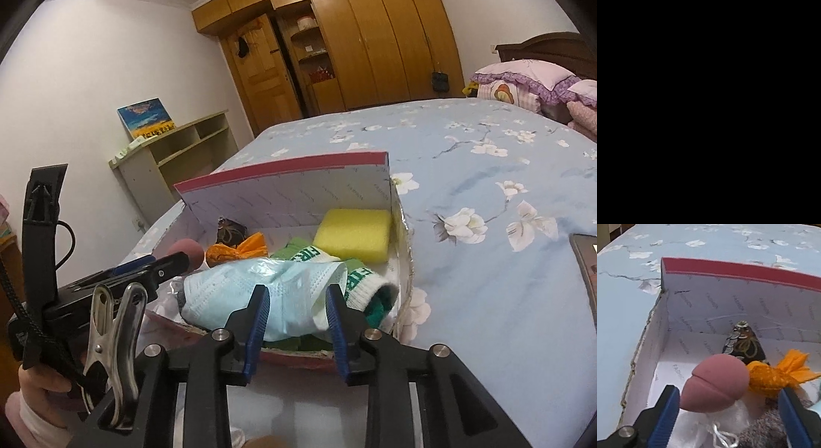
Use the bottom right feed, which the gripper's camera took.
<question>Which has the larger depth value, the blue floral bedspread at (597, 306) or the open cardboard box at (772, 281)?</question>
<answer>It would be the blue floral bedspread.</answer>
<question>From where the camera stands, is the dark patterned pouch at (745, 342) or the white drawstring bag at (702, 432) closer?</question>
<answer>Looks like the white drawstring bag.</answer>
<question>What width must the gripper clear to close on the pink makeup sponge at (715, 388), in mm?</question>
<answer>Somewhere near 41mm.</answer>
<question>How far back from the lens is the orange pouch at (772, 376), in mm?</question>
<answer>Depth: 154mm.</answer>
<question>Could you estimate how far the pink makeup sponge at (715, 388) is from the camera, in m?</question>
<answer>0.132m, roughly.</answer>
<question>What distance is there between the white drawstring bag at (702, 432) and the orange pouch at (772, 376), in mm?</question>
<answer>65mm</answer>
